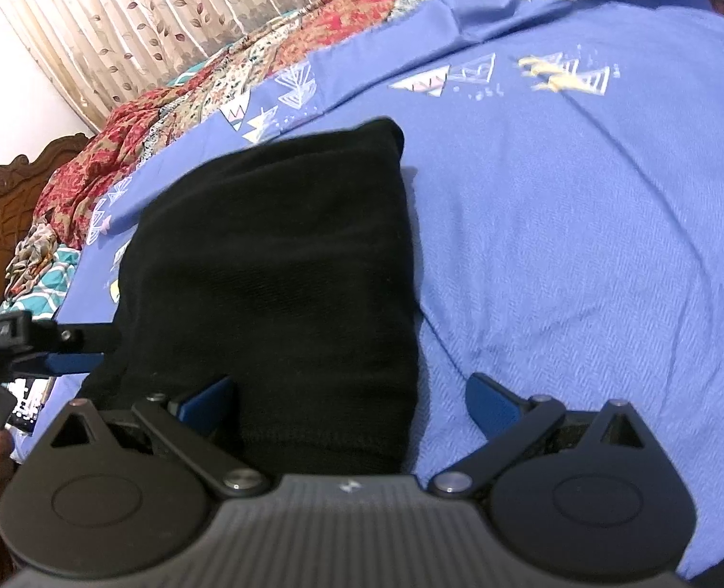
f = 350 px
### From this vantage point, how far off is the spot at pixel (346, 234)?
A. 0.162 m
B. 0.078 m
A.

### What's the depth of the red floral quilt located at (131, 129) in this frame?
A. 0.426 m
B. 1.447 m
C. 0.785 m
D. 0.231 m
C.

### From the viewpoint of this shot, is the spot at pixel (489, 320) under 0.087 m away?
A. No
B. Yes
A.

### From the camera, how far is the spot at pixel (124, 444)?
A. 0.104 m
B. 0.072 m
B.

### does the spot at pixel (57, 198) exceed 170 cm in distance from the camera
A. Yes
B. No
B.

